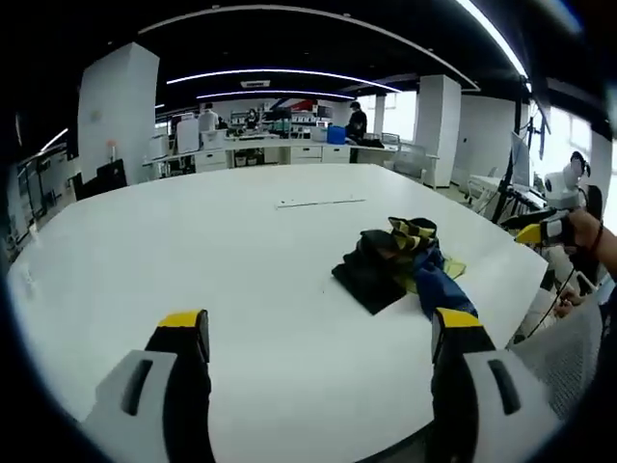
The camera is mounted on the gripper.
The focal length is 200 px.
**Question:** Compute the depth difference, the spot at pixel (282, 228) minus the big white table seen at (193, 251). In m, please. Reply in plain English.
**Answer:** With the big white table seen at (193, 251) set to zero depth, the spot at pixel (282, 228) sits at 0.10 meters.

**Question:** Compute the depth difference, the spot at pixel (218, 101) minus the spot at pixel (388, 136). In m, please. Reply in plain English.
**Answer:** With the spot at pixel (388, 136) set to zero depth, the spot at pixel (218, 101) sits at 0.91 meters.

**Question:** Compute the depth difference, the spot at pixel (459, 161) minus the spot at pixel (227, 68). In m, please. Reply in plain English.
**Answer:** With the spot at pixel (227, 68) set to zero depth, the spot at pixel (459, 161) sits at 0.83 meters.

**Question:** Compute the depth difference, the spot at pixel (467, 132) minus the spot at pixel (338, 149). In m, please. Reply in plain English.
**Answer:** With the spot at pixel (338, 149) set to zero depth, the spot at pixel (467, 132) sits at 1.13 meters.

**Question:** Taking depth into account, what's the distance between the spot at pixel (388, 136) and the big white table seen at (193, 251)? In m, please. Reply in plain English.
**Answer:** Taking depth into account, the spot at pixel (388, 136) and the big white table seen at (193, 251) are 4.79 meters apart.

